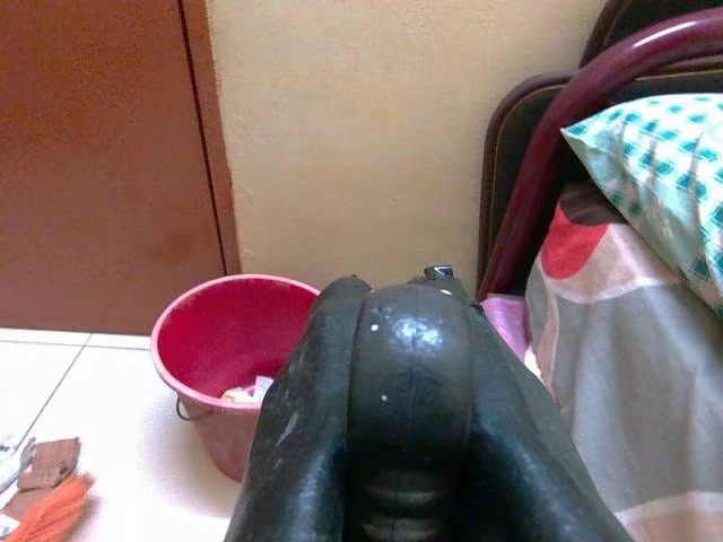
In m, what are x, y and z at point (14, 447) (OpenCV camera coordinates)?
(-0.624, 0.330, 0.818)

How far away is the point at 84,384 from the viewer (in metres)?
0.927

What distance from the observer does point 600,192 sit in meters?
0.523

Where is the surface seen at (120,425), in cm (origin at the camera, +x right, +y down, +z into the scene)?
(-46.2, 30.7, 86.7)

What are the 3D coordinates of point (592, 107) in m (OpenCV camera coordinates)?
(0.270, -0.184, 0.541)

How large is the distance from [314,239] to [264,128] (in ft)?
0.734

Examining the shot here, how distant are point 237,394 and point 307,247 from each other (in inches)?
12.96

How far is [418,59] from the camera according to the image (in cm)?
64.1

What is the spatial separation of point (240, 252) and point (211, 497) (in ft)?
1.425

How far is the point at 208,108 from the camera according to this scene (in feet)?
2.319

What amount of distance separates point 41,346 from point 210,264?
1.458ft

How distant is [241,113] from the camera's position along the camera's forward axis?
709 mm

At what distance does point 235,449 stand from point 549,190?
0.605m

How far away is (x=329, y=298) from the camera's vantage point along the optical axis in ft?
0.260

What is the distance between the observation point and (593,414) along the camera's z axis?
1.496ft

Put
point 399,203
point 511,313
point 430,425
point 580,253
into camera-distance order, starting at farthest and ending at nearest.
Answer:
1. point 399,203
2. point 511,313
3. point 580,253
4. point 430,425

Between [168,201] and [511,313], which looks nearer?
[511,313]

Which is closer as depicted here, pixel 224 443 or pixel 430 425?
pixel 430 425

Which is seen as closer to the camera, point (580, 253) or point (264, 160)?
point (580, 253)

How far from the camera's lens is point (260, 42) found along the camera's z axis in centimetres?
64.0

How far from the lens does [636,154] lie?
1.480 feet

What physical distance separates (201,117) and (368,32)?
0.291 m

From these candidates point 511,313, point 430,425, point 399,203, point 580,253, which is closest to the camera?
point 430,425
